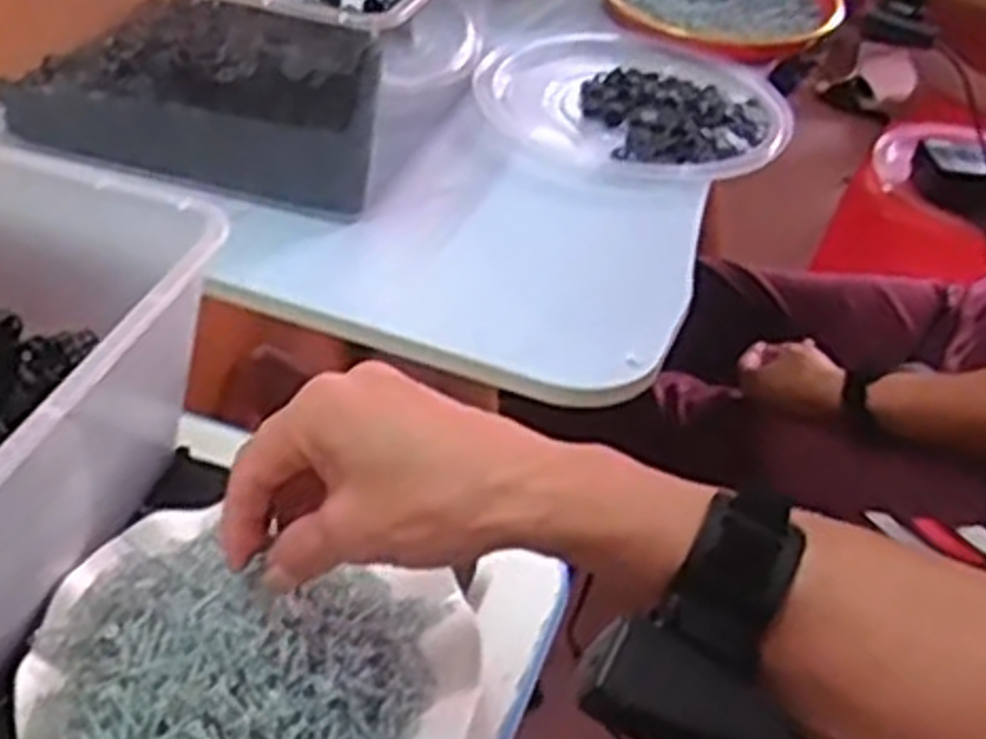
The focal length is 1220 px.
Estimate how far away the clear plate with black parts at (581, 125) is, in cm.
93.2
